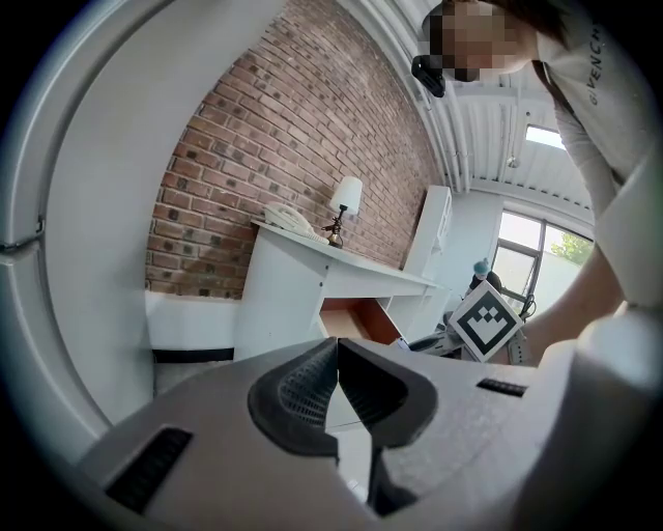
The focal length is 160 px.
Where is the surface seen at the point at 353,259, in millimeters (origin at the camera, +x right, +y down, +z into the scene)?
(29, -5, 217)

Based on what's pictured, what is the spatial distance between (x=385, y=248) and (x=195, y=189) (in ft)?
4.803

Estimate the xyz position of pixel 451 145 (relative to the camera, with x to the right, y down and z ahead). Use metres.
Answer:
(1.481, -1.479, 1.410)

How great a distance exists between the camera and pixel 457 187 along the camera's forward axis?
2.137 metres

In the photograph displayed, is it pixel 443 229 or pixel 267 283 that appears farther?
pixel 443 229

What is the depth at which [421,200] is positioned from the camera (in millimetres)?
1756

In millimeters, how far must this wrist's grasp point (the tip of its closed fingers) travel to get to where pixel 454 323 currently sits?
134

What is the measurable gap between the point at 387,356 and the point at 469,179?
350.5cm

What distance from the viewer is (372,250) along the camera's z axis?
4.332ft

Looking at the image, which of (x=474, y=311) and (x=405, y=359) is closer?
(x=405, y=359)

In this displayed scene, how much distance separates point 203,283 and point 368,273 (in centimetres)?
66.9

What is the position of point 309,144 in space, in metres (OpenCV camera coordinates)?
(-0.120, -0.590, 0.667)

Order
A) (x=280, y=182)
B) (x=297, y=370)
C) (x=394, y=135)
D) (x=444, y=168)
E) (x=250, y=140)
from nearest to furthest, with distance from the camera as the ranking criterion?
(x=297, y=370) < (x=250, y=140) < (x=280, y=182) < (x=394, y=135) < (x=444, y=168)

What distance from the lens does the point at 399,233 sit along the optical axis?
1584 millimetres

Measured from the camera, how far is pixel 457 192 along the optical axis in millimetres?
2285

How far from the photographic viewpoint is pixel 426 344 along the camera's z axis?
207 mm

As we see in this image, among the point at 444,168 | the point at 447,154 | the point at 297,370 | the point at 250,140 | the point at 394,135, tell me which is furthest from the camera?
the point at 444,168

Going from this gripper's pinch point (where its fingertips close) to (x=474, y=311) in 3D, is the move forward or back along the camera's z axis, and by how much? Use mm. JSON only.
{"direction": "forward", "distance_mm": 23}

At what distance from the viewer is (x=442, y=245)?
2039mm

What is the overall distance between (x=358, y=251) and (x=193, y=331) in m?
1.131

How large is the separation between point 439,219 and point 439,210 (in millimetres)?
118

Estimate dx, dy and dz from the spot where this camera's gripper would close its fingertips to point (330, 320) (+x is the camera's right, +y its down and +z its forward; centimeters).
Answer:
(-1.5, 12.1, 34.7)

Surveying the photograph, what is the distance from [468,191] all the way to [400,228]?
79.02 inches

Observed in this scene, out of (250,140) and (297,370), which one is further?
(250,140)

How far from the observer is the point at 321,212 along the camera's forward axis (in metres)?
0.857

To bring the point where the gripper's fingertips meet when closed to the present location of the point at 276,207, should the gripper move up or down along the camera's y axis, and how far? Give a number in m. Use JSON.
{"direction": "up", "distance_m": 0.257}

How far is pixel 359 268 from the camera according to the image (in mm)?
316
